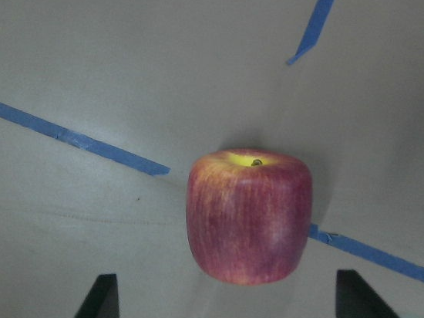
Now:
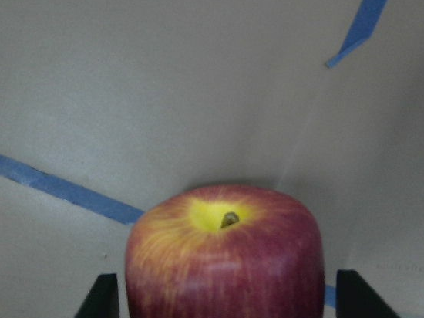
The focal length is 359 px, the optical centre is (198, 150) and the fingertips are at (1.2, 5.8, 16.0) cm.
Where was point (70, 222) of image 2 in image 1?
[114, 174]
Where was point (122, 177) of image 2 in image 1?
[150, 142]
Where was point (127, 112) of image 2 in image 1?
[153, 97]
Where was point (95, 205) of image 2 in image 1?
[131, 162]
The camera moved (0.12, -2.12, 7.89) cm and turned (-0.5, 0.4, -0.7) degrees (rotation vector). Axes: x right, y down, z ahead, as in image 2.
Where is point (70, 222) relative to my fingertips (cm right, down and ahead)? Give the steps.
Match in image 1: (114, 174)
Lens distortion: small
Without the rotation = (114, 174) rotated by (0.5, -0.4, 0.7) degrees = (111, 170)
Disparity in y = 170 − 222 = -52 px
Pixels from centre = 170 − 150 = 20 px
Depth = (focal length × move down − pixels from centre × move ahead) ÷ disparity = (359 × (-2.12) − 20 × 7.89) ÷ (-52) = (-761.08 − 157.8) ÷ (-52) = -918.88 ÷ (-52) = 17.7 cm
Right of the camera = (x − centre x) × depth ÷ focal length = (70 − 198) × 17.7 ÷ 359 = -6.3 cm
Down from the camera = (y − centre y) × depth ÷ focal length = (222 − 150) × 17.7 ÷ 359 = 3.5 cm
Offset = (right, down, depth) − fingertips = (-6.3, 3.5, 17.7) − (1.2, 5.8, 16.0) = (-7.5, -2.3, 1.7) cm
Between the fingers? no
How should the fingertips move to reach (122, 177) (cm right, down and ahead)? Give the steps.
Match in image 1: (150, 142)
Lens distortion: small
Without the rotation = (150, 142) rotated by (0.5, -0.4, 0.7) degrees = (148, 138)
Disparity in y = 138 − 177 = -39 px
Pixels from centre = 138 − 150 = -12 px
Depth = (focal length × move down − pixels from centre × move ahead) ÷ disparity = (359 × (-2.12) − (-12) × 7.89) ÷ (-39) = (-761.08 − (-94.68)) ÷ (-39) = -666.4 ÷ (-39) = 17.1 cm
Right of the camera = (x − centre x) × depth ÷ focal length = (122 − 198) × 17.1 ÷ 359 = -3.6 cm
Down from the camera = (y − centre y) × depth ÷ focal length = (177 − 150) × 17.1 ÷ 359 = 1.3 cm
Offset = (right, down, depth) − fingertips = (-3.6, 1.3, 17.1) − (1.2, 5.8, 16.0) = (-4.8, -4.5, 1.1) cm
Between the fingers? no
